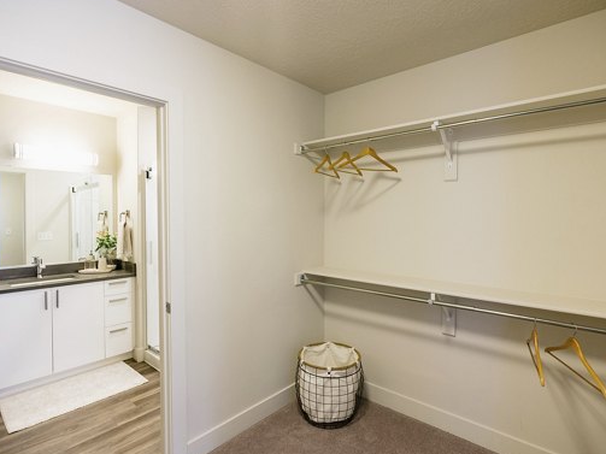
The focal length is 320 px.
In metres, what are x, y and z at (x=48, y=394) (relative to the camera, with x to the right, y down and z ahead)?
(-2.01, 1.32, 2.64)

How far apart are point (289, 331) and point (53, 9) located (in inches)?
85.8

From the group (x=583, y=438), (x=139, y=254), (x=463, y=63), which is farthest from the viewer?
(x=139, y=254)

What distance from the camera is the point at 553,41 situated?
1628 mm

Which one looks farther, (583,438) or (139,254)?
(139,254)

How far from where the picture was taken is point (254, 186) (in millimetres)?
2150

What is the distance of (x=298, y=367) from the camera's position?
219 centimetres

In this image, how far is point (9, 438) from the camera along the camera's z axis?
6.97 feet

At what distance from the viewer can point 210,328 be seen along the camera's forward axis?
1.92 m

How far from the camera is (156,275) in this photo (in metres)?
3.13

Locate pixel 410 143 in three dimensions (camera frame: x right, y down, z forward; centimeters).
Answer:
(73, -56, 215)

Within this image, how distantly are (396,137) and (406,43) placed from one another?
58cm

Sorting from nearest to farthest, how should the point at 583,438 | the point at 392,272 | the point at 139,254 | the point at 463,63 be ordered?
the point at 583,438, the point at 463,63, the point at 392,272, the point at 139,254

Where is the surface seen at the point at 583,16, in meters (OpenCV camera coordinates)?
(1.40, -1.05, 1.54)

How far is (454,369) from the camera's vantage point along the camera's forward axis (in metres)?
1.99

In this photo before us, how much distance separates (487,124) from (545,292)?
3.22ft

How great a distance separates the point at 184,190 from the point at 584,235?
2.09 meters

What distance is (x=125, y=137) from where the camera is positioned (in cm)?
344

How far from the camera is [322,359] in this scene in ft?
7.85

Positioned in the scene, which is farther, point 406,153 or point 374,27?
point 406,153

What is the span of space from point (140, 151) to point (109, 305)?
149 cm

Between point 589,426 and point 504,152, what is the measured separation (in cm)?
147

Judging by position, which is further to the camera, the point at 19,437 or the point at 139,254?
the point at 139,254
